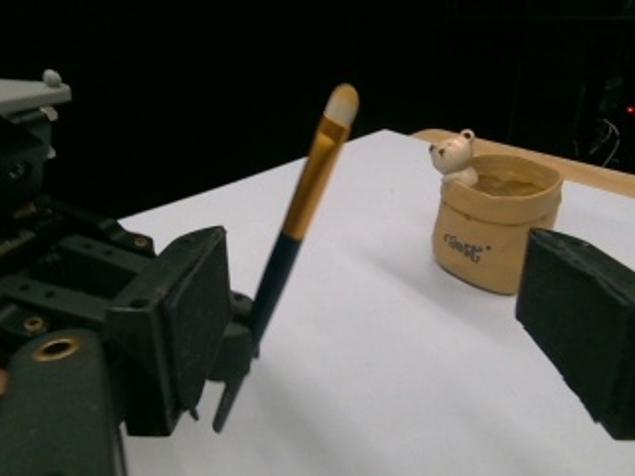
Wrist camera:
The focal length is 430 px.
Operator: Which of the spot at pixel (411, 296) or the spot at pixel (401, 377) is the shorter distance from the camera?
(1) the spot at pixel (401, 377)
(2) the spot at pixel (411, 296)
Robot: 1
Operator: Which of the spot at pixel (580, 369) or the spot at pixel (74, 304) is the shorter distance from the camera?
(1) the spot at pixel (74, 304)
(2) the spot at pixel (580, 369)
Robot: 2
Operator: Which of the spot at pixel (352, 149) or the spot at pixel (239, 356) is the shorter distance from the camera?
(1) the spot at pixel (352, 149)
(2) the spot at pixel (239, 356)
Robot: 2
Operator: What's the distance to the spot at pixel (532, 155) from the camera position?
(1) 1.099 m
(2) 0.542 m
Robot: 2
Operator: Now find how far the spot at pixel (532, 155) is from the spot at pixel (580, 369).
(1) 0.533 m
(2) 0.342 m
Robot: 1
